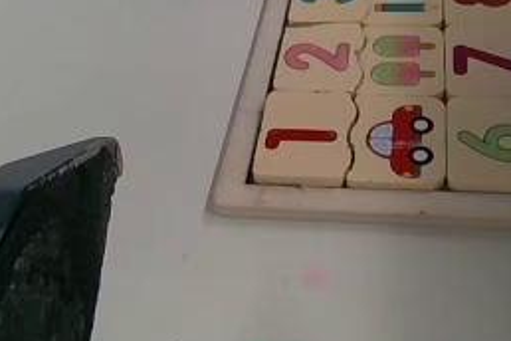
Sliding the puzzle board at [448, 70] over to the small tile would move it in the image in this vertical direction: down.
For it to be horizontally centred in the picture, the puzzle board at [448, 70] would have to travel to the left.
Horizontal centring requires the small tile to move toward the left.
